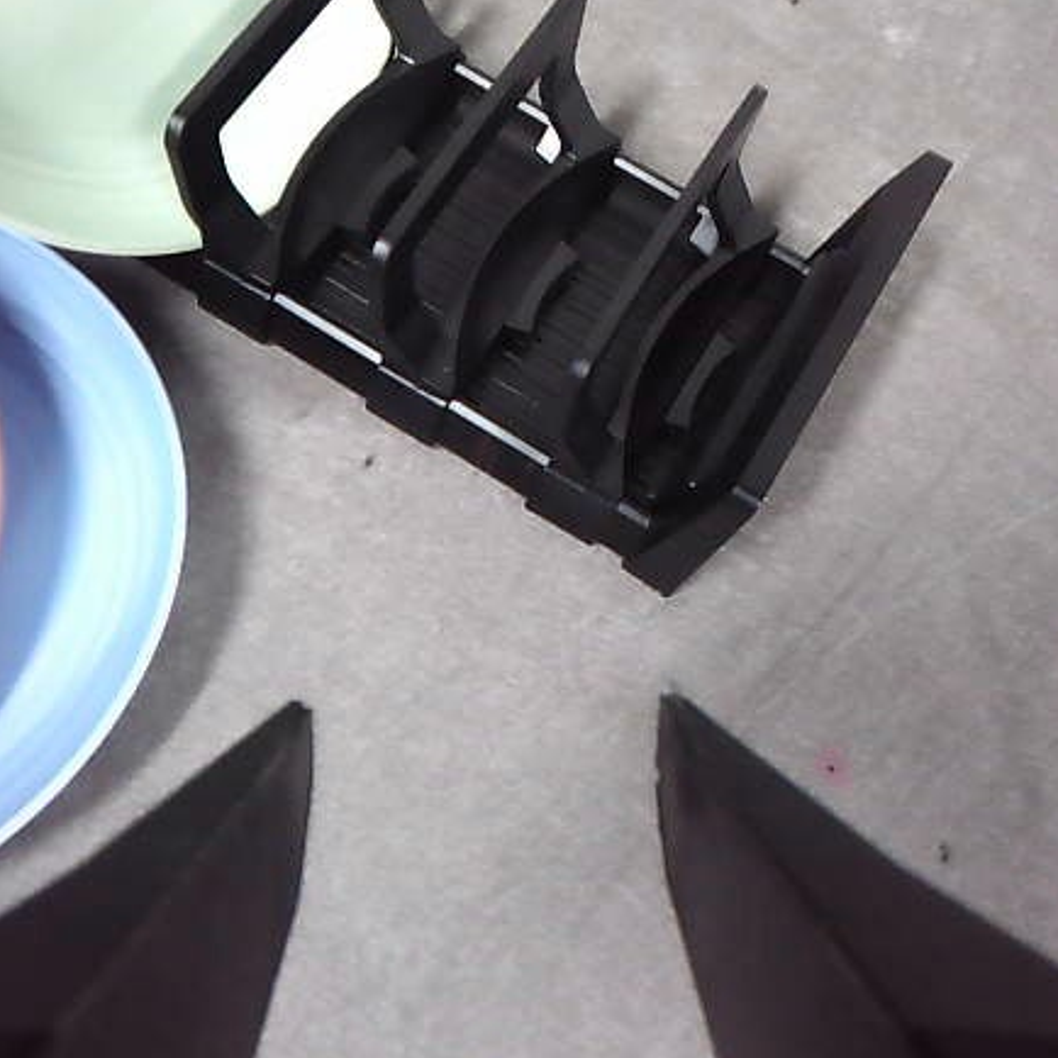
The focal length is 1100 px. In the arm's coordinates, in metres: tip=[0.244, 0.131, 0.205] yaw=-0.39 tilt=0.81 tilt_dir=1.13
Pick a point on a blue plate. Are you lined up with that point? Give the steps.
Blue plate: at (54, 659)
Going straight down, the gripper lands at: (439, 879)
Gap right in the picture ~ -0.103 m
Gap up in the picture ~ 0.052 m
Picture right, in the arm's axes = (cos(yaw), sin(yaw)) = (cos(-0.39), sin(-0.39)) = (0.925, -0.380)
Picture up, in the arm's axes = (-sin(yaw), cos(yaw)) = (0.380, 0.925)
Move = gap right * picture right + gap up * picture up = -0.103 * (0.925, -0.380) + 0.052 * (0.380, 0.925) = (-0.076, 0.087) m
Goal = tip + move = (0.244, 0.131) + (-0.076, 0.087) = (0.168, 0.218) m
Distance to move = sqrt((-0.076)**2 + 0.087**2) = 0.116 m
Lined up (within 0.02 m)? 0.116 >= 0.02, so no
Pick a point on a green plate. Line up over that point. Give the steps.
Green plate: at (10, 42)
Going straight down, the gripper lands at: (439, 879)
Gap right in the picture ~ -0.120 m
Gap up in the picture ~ 0.198 m
Picture right, in the arm's axes = (cos(yaw), sin(yaw)) = (cos(-0.39), sin(-0.39)) = (0.925, -0.380)
Picture up, in the arm's axes = (-sin(yaw), cos(yaw)) = (0.380, 0.925)
Move = gap right * picture right + gap up * picture up = -0.120 * (0.925, -0.380) + 0.198 * (0.380, 0.925) = (-0.036, 0.229) m
Goal = tip + move = (0.244, 0.131) + (-0.036, 0.229) = (0.208, 0.360) m
Distance to move = sqrt((-0.036)**2 + 0.229**2) = 0.232 m
Lined up to begin with (within 0.02 m)? 0.232 >= 0.02, so no
